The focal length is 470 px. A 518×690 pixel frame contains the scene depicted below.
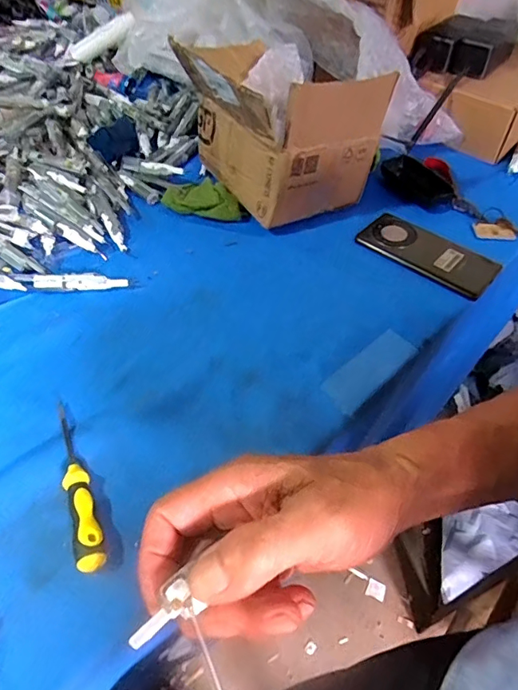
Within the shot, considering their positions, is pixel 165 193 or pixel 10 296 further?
pixel 165 193

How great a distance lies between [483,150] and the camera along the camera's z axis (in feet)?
2.526

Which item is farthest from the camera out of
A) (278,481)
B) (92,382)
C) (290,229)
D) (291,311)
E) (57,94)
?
(57,94)

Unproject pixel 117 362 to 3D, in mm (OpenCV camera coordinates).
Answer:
(-143, 17, 478)

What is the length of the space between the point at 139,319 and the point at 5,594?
28.0 centimetres

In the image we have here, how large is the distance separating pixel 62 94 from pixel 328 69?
45.3 cm

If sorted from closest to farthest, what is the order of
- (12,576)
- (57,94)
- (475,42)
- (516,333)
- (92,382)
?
(12,576), (92,382), (475,42), (57,94), (516,333)

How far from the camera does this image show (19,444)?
1.360ft

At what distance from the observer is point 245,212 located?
2.034 feet

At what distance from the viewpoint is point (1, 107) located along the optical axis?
29.13 inches

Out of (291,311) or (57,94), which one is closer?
(291,311)

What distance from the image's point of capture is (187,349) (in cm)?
49.3

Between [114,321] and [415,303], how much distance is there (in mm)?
331

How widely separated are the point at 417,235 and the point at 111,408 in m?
0.412

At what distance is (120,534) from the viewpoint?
0.365 meters

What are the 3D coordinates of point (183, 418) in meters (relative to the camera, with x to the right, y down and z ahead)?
(-0.071, 0.069, 0.439)

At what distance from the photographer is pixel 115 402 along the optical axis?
44.8 cm

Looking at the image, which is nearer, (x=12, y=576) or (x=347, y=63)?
(x=12, y=576)

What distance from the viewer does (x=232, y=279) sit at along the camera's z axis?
0.556 meters

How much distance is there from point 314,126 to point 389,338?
243 millimetres

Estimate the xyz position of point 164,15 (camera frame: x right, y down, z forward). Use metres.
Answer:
(-0.153, -0.534, 0.766)

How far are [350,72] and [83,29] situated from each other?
589mm

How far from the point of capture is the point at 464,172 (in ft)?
2.276
